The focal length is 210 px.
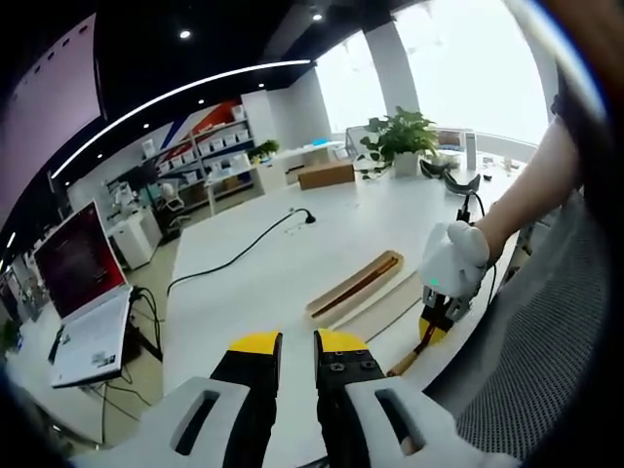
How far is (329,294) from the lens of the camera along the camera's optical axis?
1.266 feet

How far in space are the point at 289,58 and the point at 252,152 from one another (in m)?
2.482

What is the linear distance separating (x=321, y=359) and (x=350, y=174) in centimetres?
105.1

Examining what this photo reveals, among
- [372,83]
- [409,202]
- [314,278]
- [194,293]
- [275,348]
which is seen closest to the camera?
[275,348]

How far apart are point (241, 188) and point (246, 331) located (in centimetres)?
535.4

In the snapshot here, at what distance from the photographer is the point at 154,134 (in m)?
4.300

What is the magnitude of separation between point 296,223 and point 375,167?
516 mm

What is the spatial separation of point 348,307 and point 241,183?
213.09 inches

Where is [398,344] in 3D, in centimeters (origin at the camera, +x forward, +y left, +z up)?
(26.9, -15.0, -17.4)

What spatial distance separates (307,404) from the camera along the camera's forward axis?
221 millimetres

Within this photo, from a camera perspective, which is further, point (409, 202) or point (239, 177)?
point (239, 177)

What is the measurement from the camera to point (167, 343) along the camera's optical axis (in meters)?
0.357

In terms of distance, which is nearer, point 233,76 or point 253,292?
point 253,292

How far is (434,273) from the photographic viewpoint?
173mm

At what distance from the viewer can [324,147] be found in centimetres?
323.3

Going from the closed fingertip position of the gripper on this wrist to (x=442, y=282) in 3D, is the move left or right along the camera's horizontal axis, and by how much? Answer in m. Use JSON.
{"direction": "right", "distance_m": 0.138}

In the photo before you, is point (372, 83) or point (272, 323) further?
point (372, 83)

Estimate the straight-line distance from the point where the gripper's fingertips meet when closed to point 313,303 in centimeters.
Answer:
26.2

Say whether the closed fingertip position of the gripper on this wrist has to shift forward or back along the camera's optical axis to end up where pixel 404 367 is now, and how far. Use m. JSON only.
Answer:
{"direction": "forward", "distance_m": 0.106}

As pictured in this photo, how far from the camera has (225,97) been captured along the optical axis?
463.2 cm

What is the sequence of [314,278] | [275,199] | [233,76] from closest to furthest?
1. [314,278]
2. [275,199]
3. [233,76]

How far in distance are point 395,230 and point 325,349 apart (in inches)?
21.16

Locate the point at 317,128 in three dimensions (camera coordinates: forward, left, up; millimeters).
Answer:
(4615, -334, 2652)

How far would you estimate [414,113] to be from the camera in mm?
777

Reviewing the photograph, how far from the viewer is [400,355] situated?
0.826ft

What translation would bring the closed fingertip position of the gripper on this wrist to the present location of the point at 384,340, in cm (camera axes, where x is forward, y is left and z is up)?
(15.9, -13.3, -12.0)

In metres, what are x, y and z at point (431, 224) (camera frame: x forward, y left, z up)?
(0.530, -0.380, 0.032)
